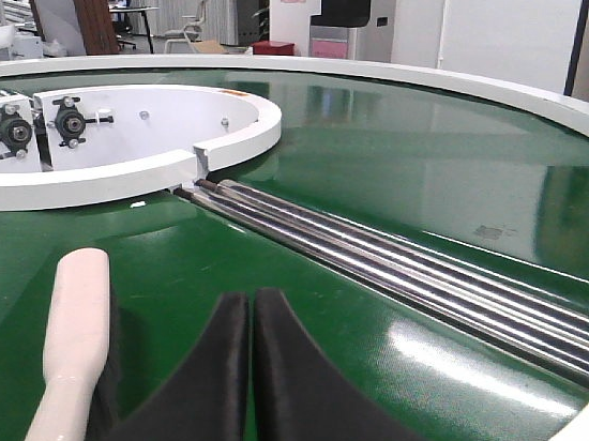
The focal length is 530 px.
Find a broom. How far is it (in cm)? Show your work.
Location: (76, 333)
Edge pixels: (43, 356), (103, 370)
Apparent span = √((103 - 43)² + (370 - 356)²) = 62 px
Actual span ≈ 3.3 cm
Depth = focal length · actual span / apparent span = 530 · 3.3 / 62 = 28.2 cm
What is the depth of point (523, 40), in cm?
313.1
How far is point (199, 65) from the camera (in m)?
1.68
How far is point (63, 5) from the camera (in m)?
2.03
